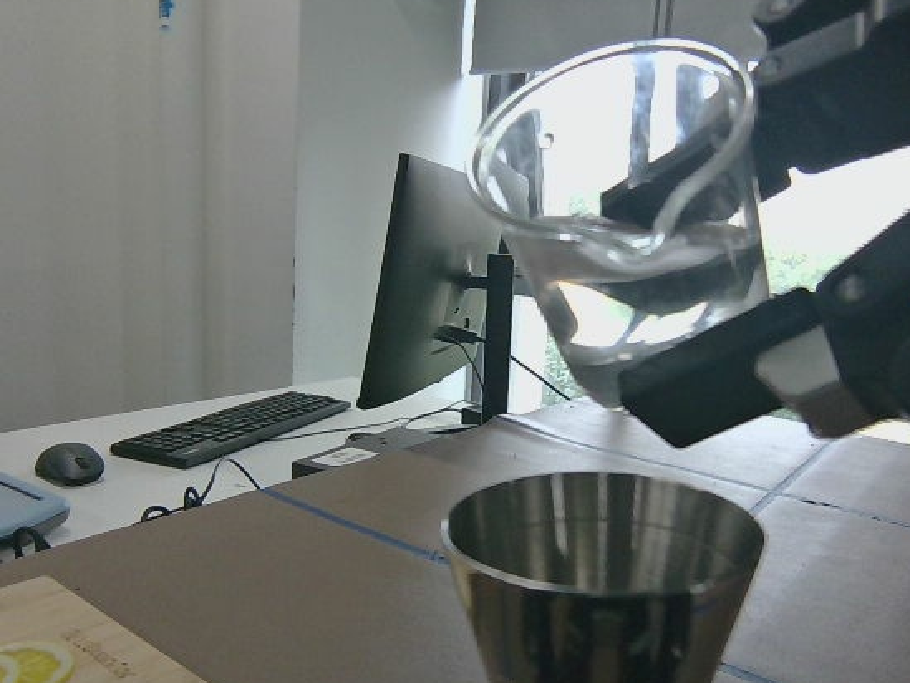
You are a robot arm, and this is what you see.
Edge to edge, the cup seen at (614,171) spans 4.3 cm.
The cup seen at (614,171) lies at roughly 13.8 cm from the camera.
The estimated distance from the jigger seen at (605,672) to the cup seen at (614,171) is 10.4 cm.
